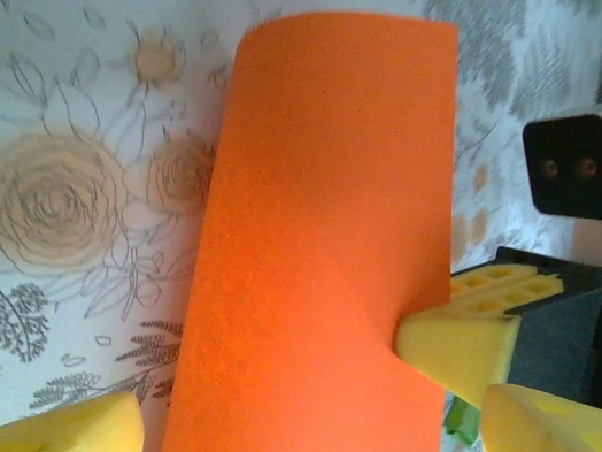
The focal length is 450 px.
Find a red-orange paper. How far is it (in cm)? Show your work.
Location: (300, 421)
Endpoints: (198, 262), (448, 283)
Size in pixels = sqrt((448 - 198)^2 + (283 - 262)^2) = 251 px
Physical size ≈ 8.7 cm
Distance = focal length * physical size / size in pixels = 450 * 8.7 / 251 = 15.6 cm
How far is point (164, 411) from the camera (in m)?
0.17
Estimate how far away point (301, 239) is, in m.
0.14
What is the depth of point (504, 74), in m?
0.34
